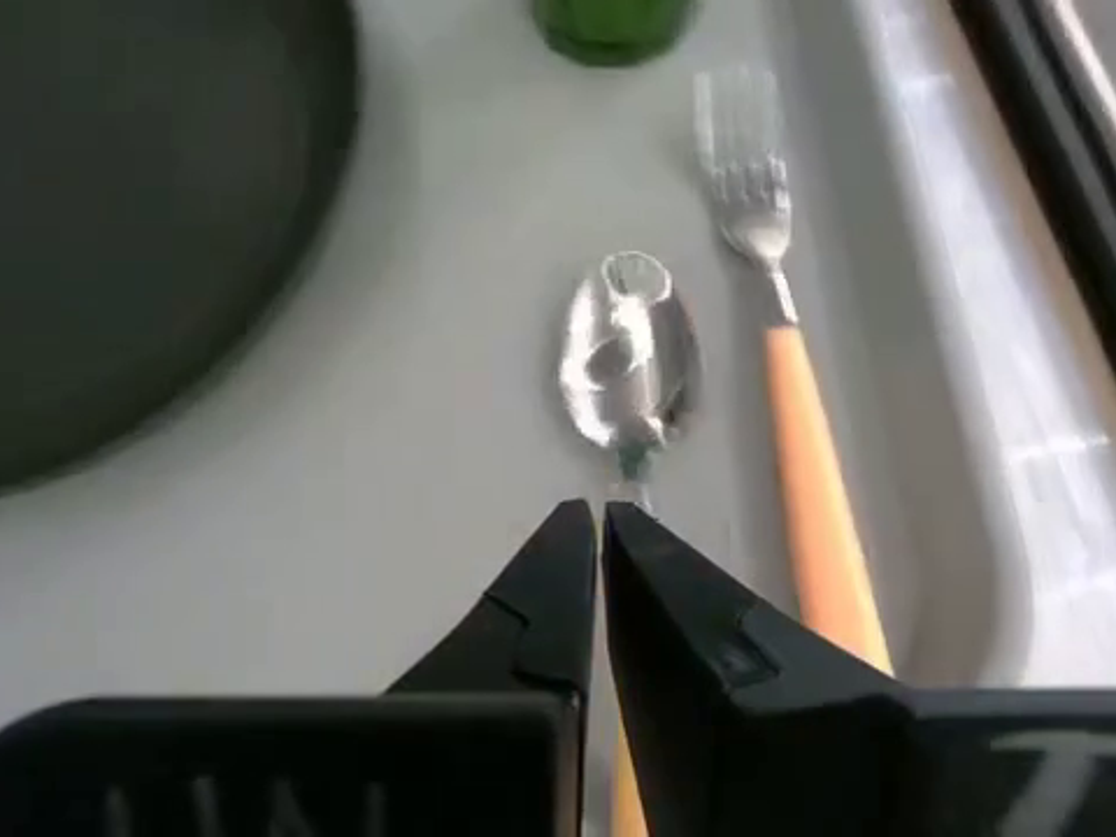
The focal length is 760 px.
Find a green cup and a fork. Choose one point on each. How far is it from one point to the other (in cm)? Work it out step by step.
Green cup: at (607, 33), depth: about 24.8 cm
Fork: at (738, 105), depth: about 26.5 cm
Gap in the image plane: about 5.0 cm
Depth gap = 26.5 - 24.8 = 1.7 cm
Straight-line distance = sqrt(gap in the image plane^2 + depth gap^2) = sqrt(5.0^2 + 1.7^2) = 5.3 cm
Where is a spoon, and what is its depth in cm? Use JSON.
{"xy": [628, 359], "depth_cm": 24.2}
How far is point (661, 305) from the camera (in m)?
0.246
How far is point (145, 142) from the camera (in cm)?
26.7
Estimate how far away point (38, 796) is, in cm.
3.5
